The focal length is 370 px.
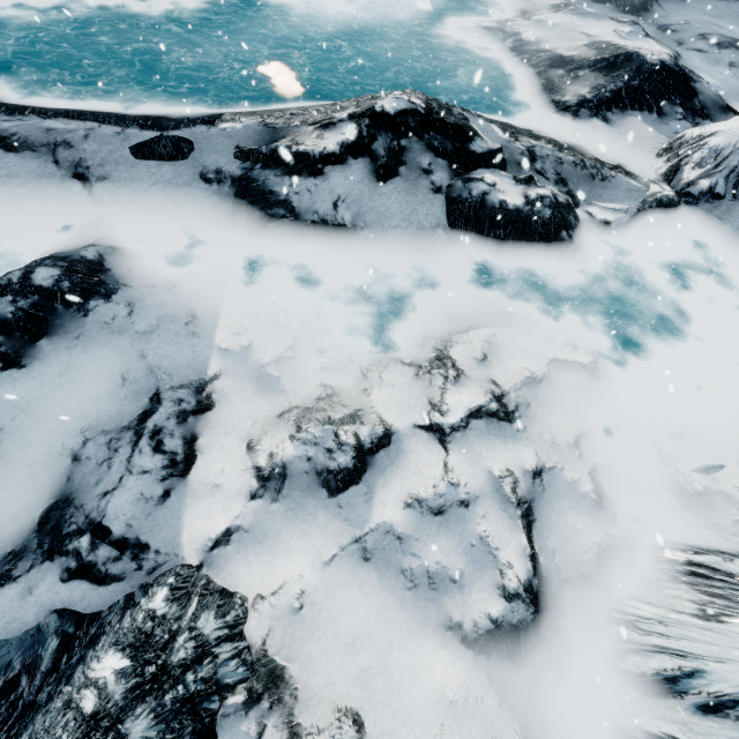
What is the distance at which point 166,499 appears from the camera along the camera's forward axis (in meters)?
3.01

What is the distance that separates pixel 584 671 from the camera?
3.04 meters

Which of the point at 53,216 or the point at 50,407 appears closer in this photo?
the point at 50,407

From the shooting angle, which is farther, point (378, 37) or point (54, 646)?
point (378, 37)

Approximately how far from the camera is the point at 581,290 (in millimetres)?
5484

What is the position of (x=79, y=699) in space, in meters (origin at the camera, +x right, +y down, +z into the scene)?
(-1.48, 1.68, 1.88)

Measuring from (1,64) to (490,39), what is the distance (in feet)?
36.7

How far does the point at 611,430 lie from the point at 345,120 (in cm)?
553

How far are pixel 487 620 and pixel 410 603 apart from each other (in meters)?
0.61

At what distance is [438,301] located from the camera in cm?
489

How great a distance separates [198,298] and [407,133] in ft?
12.9

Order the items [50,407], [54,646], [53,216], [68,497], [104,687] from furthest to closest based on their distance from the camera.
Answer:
[53,216]
[50,407]
[68,497]
[54,646]
[104,687]

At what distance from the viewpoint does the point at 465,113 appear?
648 cm

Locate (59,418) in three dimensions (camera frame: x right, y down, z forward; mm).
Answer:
(-2868, 454, 3418)

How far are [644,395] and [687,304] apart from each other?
7.05ft

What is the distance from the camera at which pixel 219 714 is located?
2312mm

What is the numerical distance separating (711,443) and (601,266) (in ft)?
9.59

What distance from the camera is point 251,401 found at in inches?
146

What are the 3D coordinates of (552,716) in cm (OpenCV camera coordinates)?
(141, 268, 285)

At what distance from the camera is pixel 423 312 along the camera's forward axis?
4.80 metres

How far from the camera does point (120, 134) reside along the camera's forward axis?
5.53 meters

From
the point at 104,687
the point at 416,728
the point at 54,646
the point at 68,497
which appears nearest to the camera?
the point at 104,687
